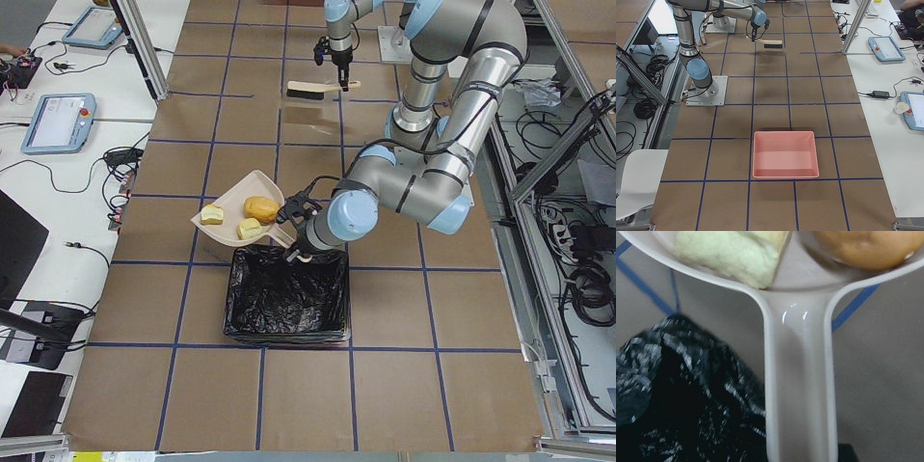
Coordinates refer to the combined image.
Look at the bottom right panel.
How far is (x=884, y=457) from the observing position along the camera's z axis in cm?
35.0

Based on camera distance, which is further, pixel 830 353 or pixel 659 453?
pixel 659 453

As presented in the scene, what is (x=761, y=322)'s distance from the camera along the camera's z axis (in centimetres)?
38.2

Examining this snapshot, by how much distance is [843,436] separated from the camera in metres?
0.356

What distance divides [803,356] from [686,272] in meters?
0.070

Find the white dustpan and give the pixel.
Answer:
(800, 378)

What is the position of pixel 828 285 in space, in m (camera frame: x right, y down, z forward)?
(0.037, -0.039, 0.225)

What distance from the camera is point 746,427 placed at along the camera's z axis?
0.317 meters

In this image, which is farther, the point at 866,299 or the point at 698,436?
the point at 866,299

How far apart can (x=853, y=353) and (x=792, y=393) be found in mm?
229

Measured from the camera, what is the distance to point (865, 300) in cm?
38.5

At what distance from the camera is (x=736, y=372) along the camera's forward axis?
329mm

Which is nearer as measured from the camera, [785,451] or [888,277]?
[785,451]

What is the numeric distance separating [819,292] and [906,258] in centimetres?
7.3

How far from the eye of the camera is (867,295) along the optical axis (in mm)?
386

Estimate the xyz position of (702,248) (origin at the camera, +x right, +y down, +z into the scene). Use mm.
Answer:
(-41, -60, 217)

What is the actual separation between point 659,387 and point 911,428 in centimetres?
24.6

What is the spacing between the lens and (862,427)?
357 millimetres
